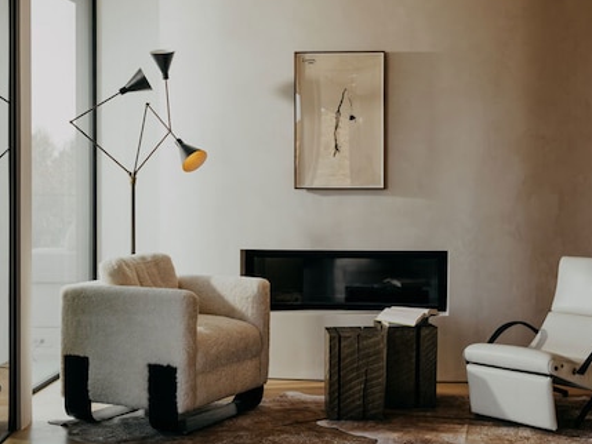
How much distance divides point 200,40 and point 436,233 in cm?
194

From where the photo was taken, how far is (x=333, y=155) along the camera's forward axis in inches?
228

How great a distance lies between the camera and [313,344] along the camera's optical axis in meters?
5.77

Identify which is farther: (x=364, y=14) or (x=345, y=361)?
(x=364, y=14)

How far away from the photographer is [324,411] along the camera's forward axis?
4.88 metres

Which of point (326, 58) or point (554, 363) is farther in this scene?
point (326, 58)

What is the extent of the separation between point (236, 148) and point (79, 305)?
1.72 meters

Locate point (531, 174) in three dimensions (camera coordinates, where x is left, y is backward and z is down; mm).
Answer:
(-1493, -5743, -301)

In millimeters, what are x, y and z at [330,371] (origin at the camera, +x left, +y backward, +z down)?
(-177, -4701, 765)

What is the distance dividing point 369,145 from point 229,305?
1.40 meters

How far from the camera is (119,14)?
6.49m

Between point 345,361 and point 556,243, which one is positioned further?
point 556,243

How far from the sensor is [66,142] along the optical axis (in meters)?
5.89

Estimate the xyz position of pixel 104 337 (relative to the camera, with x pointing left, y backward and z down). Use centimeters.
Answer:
(92, -450, 56)

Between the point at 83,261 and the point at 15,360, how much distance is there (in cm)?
187

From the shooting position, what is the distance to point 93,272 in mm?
6460

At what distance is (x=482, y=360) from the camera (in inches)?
181

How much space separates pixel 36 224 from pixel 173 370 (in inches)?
62.1

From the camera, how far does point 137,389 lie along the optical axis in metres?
4.41

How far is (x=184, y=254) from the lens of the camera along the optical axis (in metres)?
5.94

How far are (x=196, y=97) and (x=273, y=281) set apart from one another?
1.28m
